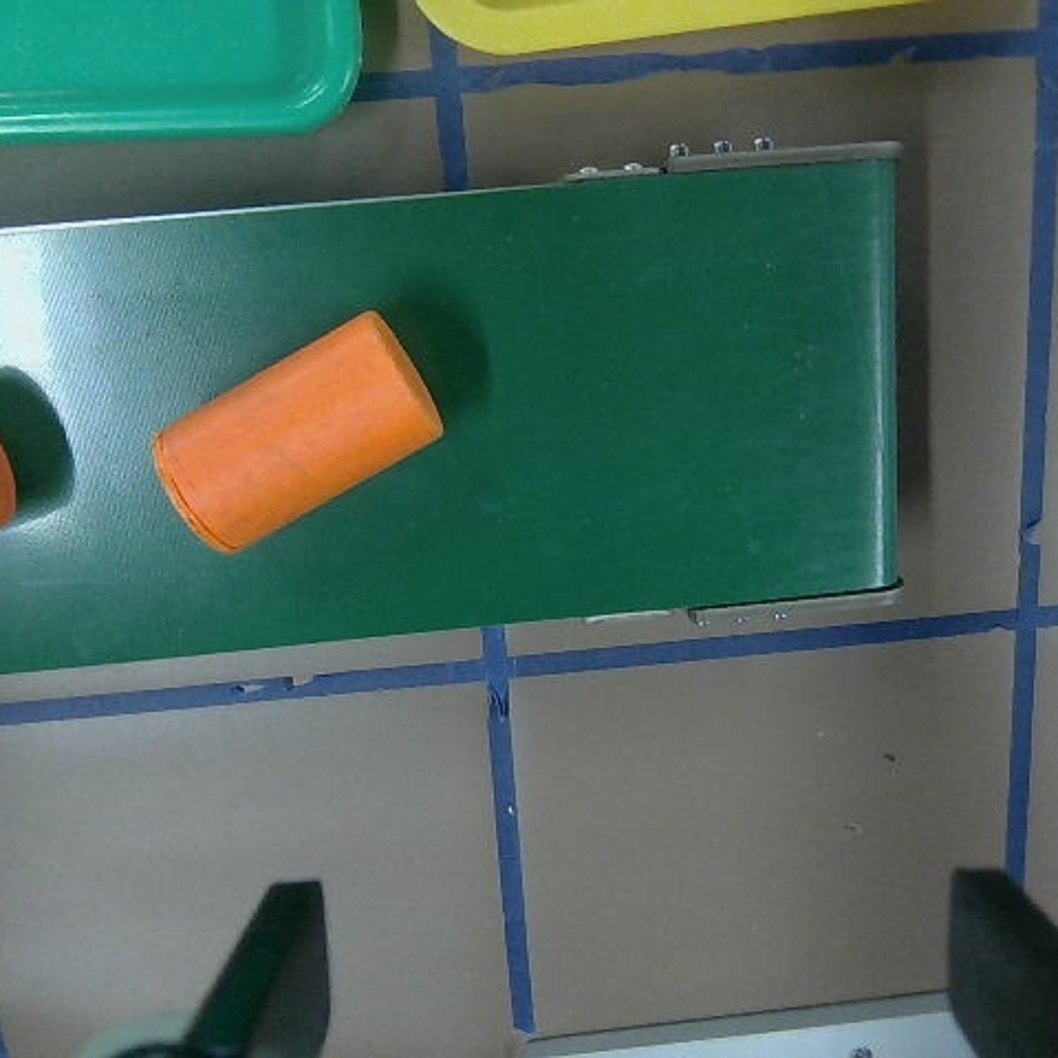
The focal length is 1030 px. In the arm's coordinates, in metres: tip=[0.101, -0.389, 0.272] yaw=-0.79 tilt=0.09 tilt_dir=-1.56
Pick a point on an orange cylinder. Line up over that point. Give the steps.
Orange cylinder: at (322, 419)
Spot straight below the gripper: (552, 591)
Error right in the image: about -0.072 m
Error up in the image: about 0.065 m
Image right, in the arm's axes = (cos(yaw), sin(yaw)) = (cos(-0.79), sin(-0.79)) = (0.704, -0.710)
Image up, in the arm's axes = (-sin(yaw), cos(yaw)) = (0.710, 0.704)
Move = error right * image right + error up * image up = -0.072 * (0.704, -0.710) + 0.065 * (0.710, 0.704) = (-0.005, 0.097) m
Target = tip + move = (0.101, -0.389) + (-0.005, 0.097) = (0.096, -0.292) m
Distance to move = sqrt((-0.005)^2 + 0.097^2) = 0.097 m
Already lined up (within 0.02 m)? 0.097 >= 0.02, so no
